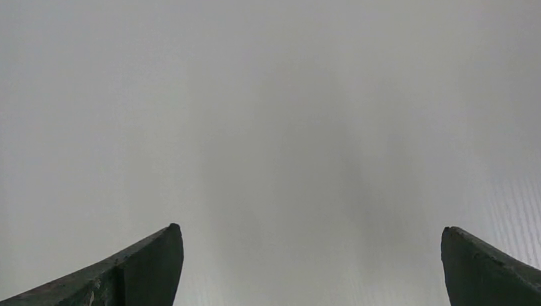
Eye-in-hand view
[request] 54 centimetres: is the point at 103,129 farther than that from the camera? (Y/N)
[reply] N.
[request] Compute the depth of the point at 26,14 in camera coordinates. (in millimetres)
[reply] Roughly 470 millimetres.
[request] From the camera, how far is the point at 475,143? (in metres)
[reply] Roughly 0.285 metres.
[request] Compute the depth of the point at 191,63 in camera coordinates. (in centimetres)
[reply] Roughly 38.5 centimetres.
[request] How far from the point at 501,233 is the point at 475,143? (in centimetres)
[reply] Roughly 6.3 centimetres.
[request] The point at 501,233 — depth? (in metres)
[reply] Roughly 0.269 metres.
